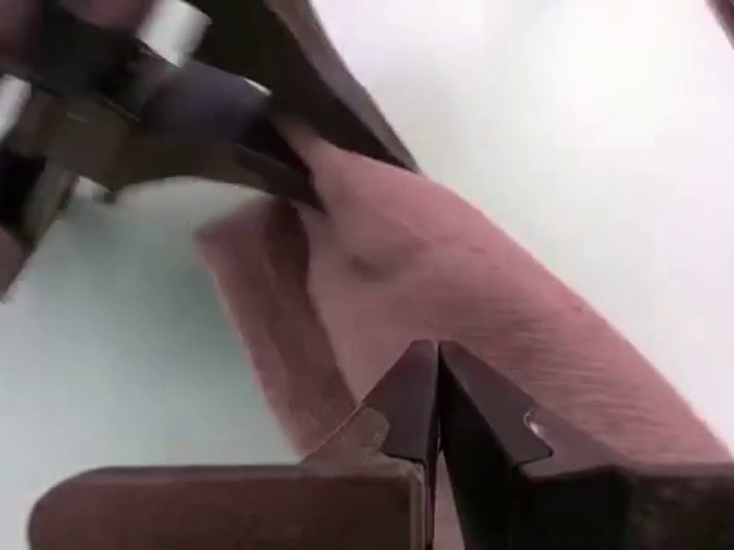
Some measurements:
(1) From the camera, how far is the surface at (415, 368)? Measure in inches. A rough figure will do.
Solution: roughly 4 inches
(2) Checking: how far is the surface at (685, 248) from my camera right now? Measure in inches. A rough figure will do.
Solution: roughly 8 inches
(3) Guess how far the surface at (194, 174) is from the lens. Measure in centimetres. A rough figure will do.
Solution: roughly 14 centimetres
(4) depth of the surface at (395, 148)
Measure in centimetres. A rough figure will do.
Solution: roughly 15 centimetres
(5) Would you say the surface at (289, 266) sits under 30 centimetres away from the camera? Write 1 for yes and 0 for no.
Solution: 1
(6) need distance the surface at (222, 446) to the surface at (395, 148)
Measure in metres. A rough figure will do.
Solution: roughly 0.10 metres
